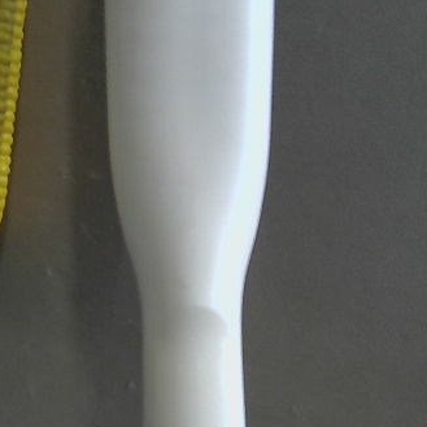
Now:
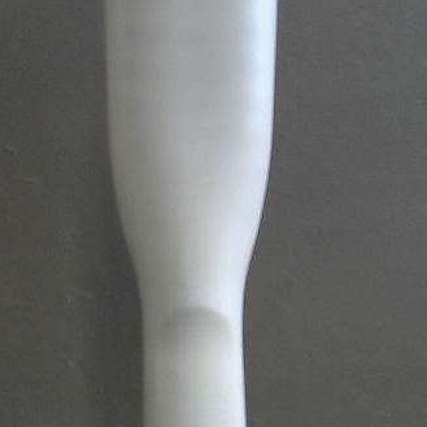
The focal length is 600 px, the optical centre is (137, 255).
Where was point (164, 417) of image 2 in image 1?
moved
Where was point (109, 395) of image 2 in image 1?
[94, 328]
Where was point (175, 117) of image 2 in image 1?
moved
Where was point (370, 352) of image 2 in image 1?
out of view
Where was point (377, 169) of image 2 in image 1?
out of view
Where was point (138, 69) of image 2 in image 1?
moved
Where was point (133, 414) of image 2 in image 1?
[121, 363]
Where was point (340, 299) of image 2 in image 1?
out of view
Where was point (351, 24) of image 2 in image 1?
out of view
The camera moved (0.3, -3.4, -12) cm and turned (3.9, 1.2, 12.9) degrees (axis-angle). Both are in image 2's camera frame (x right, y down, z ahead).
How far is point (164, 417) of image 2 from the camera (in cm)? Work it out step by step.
Same point in image 1: it moved, so can't triangulate
Depth by eye ≈ 12.2 cm
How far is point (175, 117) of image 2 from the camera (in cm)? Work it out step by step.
Same point in image 1: it moved, so can't triangulate
Depth by eye ≈ 12.5 cm
